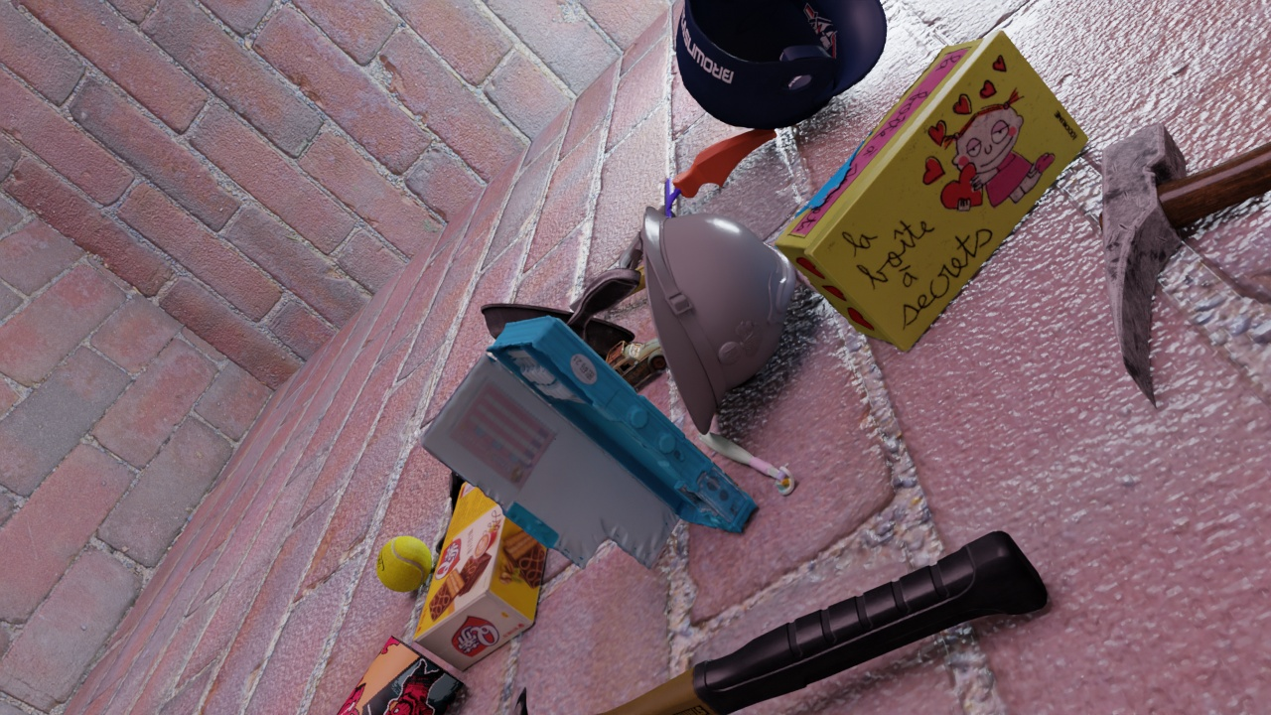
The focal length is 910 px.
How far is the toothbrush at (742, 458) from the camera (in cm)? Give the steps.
Opposite edges: (706, 432), (794, 489)
Real size across the view: about 8.7 cm
Size in the image = sqrt((794 - 706)^2 + (489 - 432)^2) = 105 px
Distance from the camera = focal length * real size / size in the image = 910 * 8.7 / 105 = 75.4 cm
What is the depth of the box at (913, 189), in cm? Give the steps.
Opposite edges: (1036, 72), (832, 306)
Real size across the view: about 24.2 cm
Size in the image = sqrt((1036 - 832)^2 + (306 - 72)^2) = 310 px
Distance from the camera = focal length * real size / size in the image = 910 * 24.2 / 310 = 71.0 cm
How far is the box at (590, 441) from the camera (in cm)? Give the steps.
Opposite edges: (499, 335), (740, 532)
Real size across the view: about 23.4 cm
Size in the image = sqrt((740 - 499)^2 + (532 - 335)^2) = 311 px
Distance from the camera = focal length * real size / size in the image = 910 * 23.4 / 311 = 68.5 cm
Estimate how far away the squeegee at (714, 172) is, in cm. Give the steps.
Opposite edges: (669, 217), (770, 129)
Real size across the view: about 18.5 cm
Size in the image = sqrt((770 - 669)^2 + (217 - 129)^2) = 134 px
Distance from the camera = focal length * real size / size in the image = 910 * 18.5 / 134 = 125.6 cm
